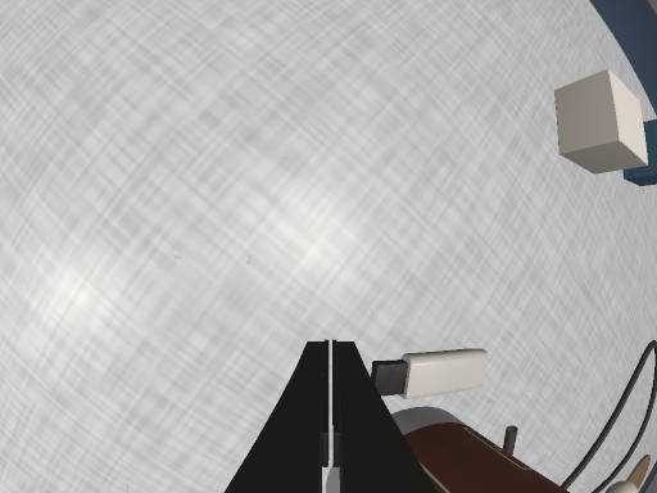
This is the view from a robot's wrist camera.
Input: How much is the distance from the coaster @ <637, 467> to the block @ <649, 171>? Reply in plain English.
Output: My estimate is 13.5in.
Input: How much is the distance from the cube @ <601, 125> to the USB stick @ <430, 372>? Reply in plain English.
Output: My estimate is 5.4in.
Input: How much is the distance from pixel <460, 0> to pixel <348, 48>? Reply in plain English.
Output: My estimate is 3.0in.
